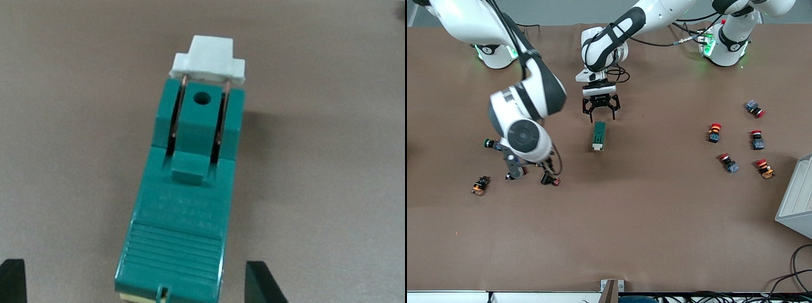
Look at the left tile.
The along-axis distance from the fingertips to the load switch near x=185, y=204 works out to 8 mm.
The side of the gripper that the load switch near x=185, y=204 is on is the right.
